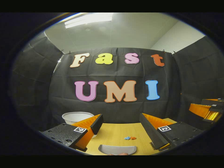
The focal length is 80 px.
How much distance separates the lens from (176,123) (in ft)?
0.184

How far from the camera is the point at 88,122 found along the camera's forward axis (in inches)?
3.89

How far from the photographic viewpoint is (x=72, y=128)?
0.069m

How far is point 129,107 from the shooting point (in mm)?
624

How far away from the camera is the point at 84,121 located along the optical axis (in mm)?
97

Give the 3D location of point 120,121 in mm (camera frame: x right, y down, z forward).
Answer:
(74, 409, 623)

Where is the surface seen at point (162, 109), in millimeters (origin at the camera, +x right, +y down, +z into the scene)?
(508, 300, 596)

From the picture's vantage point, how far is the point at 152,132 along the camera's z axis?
0.216ft

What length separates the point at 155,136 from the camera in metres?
0.054

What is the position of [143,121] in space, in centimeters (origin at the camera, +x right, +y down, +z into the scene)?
(5.4, 7.6, 10.7)

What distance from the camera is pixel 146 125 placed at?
91 millimetres

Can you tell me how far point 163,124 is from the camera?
0.237ft

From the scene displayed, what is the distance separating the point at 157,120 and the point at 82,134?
0.108 meters
